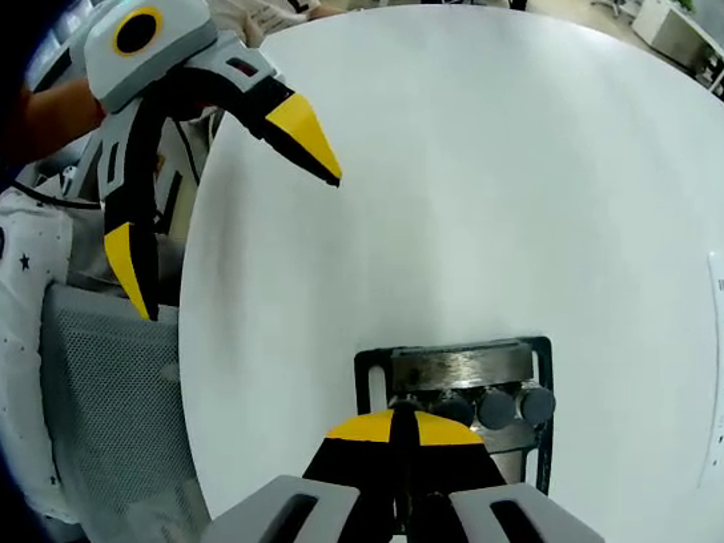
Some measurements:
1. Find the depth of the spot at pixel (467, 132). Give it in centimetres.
22.0 cm
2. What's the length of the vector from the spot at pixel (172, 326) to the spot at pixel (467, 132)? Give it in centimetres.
34.2 cm
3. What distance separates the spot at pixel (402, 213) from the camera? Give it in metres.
0.213 m
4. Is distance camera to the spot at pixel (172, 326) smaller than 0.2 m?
no
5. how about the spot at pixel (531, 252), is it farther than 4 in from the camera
yes
